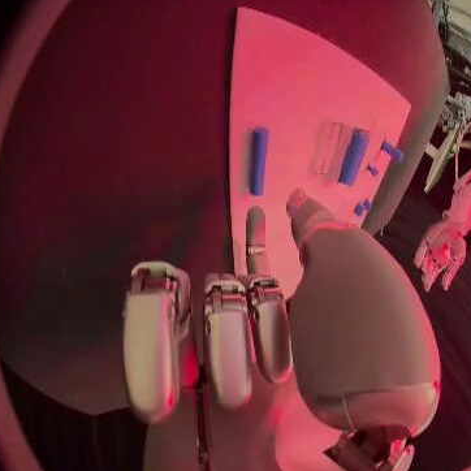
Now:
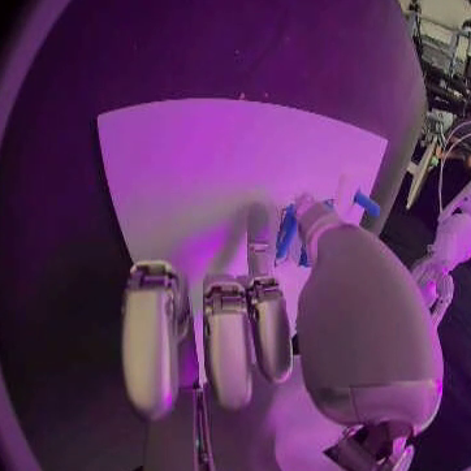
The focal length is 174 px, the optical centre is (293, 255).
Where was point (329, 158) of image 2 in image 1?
[366, 99]
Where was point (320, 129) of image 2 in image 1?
[361, 73]
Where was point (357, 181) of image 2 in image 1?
[384, 129]
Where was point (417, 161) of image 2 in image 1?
[437, 145]
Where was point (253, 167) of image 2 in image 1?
[317, 82]
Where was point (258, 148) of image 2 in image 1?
[322, 70]
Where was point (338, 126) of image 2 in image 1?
[374, 76]
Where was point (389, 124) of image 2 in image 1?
[413, 90]
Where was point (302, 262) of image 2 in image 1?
[341, 176]
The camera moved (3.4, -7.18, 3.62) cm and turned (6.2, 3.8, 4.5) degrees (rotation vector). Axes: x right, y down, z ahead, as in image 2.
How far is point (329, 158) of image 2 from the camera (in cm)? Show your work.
Match in image 1: (366, 99)
Lens distortion: too large to triangulate
Estimated depth ~ 18.3 cm
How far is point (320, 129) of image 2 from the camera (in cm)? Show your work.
Match in image 1: (361, 73)
Lens distortion: too large to triangulate
Estimated depth ~ 15.0 cm
